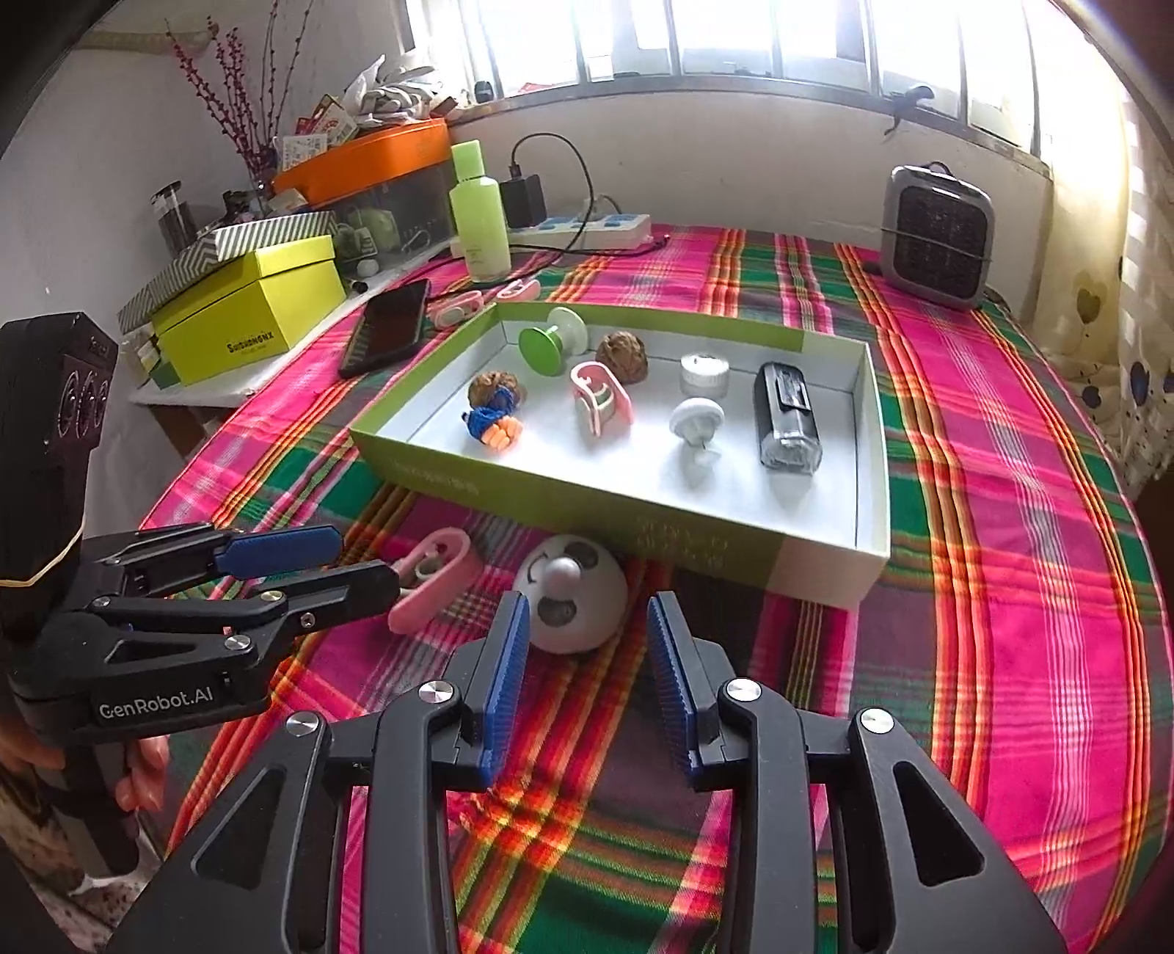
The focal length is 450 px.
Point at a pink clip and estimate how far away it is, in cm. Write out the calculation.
Position in the image: (593, 382)
Edge pixels: (582, 404), (622, 386)
Size in the image = √((622 − 582)² + (404 − 386)²) = 44 px
Real size ≈ 2.3 cm
Distance from the camera = focal length × real size / size in the image = 450 × 2.3 / 44 = 23.5 cm
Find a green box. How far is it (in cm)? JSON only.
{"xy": [719, 518], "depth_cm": 13.9}
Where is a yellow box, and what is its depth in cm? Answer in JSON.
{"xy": [254, 306], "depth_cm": 37.6}
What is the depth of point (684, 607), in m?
0.16
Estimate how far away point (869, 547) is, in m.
0.14
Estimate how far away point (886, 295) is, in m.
0.33
